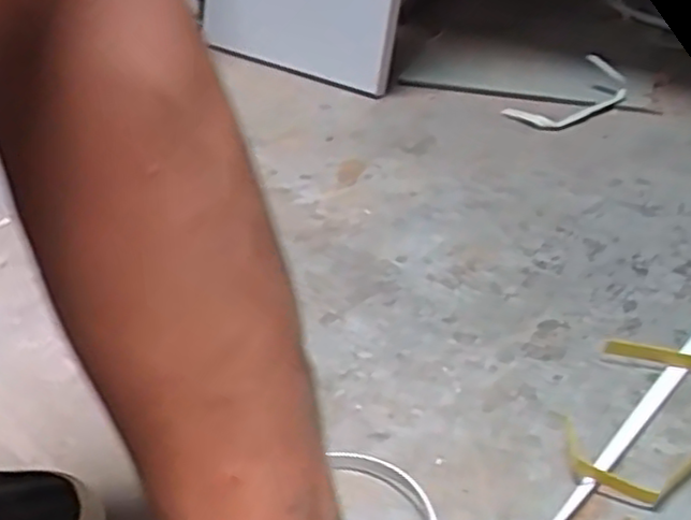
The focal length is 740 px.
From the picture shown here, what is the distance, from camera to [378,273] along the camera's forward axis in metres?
0.621

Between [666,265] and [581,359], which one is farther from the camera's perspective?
[666,265]

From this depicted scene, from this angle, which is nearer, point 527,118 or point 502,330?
point 502,330

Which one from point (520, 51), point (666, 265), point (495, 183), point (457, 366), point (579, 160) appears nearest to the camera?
point (457, 366)

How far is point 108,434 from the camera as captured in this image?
476mm

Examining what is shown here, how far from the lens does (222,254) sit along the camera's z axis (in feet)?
0.675

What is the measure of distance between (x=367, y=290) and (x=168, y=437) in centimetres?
40.0

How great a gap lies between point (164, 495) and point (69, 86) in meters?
0.118

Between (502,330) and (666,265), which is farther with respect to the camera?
(666,265)

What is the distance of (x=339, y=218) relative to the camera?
70.0cm

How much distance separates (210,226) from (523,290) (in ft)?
1.416

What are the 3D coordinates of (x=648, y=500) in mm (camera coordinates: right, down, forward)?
(171, 135, 416)

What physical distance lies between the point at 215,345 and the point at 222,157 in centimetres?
5.5

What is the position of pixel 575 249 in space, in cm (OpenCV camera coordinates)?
(20.2, -0.9, 64.8)

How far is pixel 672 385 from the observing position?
0.503 metres

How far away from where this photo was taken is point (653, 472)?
0.443m

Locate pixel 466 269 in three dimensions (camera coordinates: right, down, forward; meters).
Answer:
(0.102, 0.008, 0.626)

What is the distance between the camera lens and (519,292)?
593mm

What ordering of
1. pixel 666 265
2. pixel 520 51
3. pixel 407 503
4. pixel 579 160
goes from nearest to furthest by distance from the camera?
pixel 407 503
pixel 666 265
pixel 579 160
pixel 520 51

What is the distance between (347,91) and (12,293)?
50.8 cm

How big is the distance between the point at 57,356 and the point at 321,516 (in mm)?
381

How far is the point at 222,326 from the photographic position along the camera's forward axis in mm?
209

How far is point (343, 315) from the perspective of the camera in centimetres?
57.8
